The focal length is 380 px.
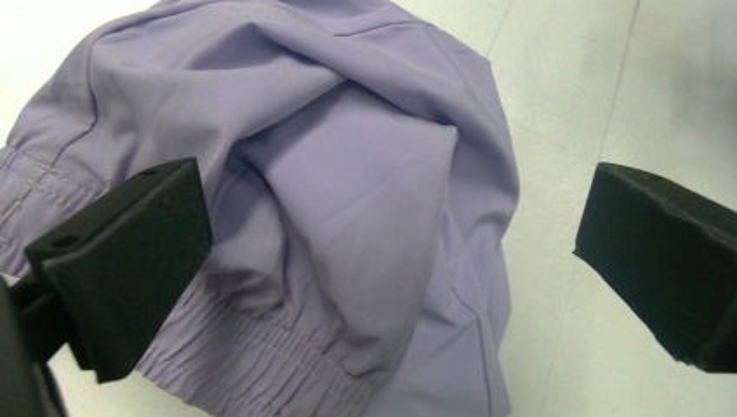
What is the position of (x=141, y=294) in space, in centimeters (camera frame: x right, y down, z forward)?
(-4.0, 1.5, 6.5)

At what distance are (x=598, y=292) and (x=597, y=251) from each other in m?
0.14

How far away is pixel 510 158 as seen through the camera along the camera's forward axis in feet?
0.53

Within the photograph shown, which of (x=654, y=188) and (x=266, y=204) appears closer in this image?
(x=654, y=188)

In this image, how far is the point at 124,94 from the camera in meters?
0.11

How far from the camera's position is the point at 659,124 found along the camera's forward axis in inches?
10.16

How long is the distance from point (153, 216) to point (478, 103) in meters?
0.12

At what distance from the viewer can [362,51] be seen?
0.13m

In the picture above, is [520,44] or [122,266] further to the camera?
[520,44]

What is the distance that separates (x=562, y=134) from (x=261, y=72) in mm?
201

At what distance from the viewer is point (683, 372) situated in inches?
7.54

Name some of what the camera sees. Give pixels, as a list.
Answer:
- gathered elastic band (263, 360)

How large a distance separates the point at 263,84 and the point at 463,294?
10.1cm

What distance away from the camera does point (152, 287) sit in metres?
0.07

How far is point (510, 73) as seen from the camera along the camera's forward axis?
25.1 centimetres

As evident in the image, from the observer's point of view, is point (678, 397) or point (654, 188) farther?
point (678, 397)

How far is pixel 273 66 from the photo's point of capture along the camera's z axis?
11.3 centimetres

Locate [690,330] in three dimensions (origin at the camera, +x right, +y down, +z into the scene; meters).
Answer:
(0.057, 0.022, 0.066)
